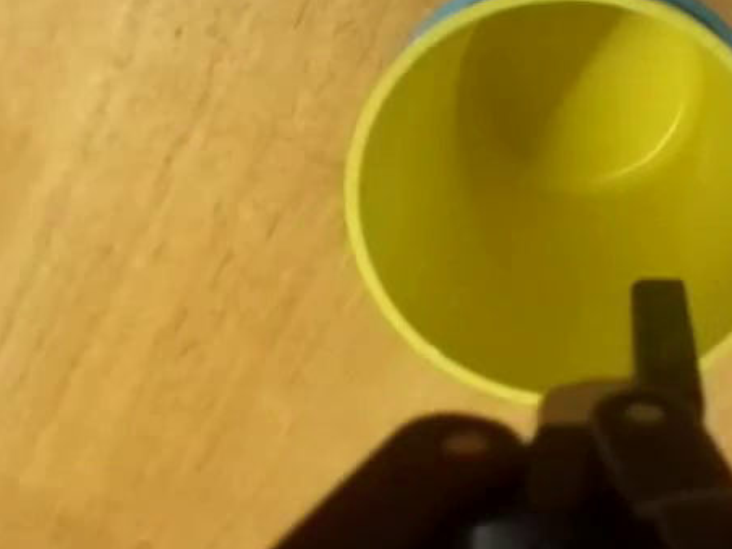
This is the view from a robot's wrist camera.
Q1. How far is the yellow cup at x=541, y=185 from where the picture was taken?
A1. 30.0 cm

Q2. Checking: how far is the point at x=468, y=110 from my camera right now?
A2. 28.6 cm

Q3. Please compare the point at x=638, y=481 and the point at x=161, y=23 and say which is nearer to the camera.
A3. the point at x=638, y=481

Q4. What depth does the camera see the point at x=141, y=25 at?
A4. 31.7 cm

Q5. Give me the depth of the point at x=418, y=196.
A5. 24.9 cm

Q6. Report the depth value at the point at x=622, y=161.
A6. 30.1 cm

